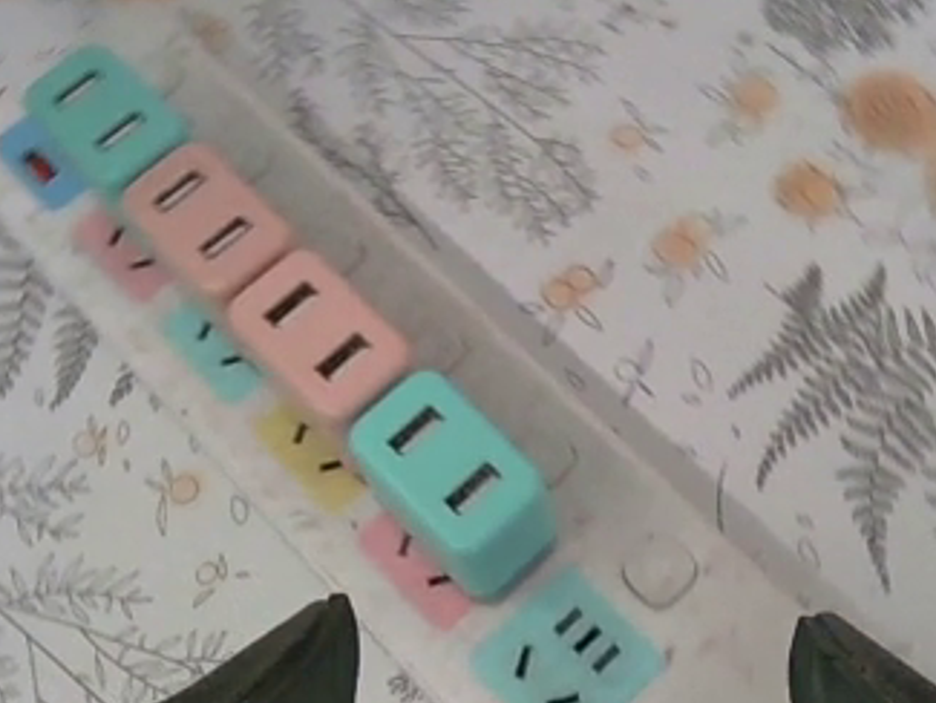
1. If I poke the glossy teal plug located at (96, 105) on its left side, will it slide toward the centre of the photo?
yes
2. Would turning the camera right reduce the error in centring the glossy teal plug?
no
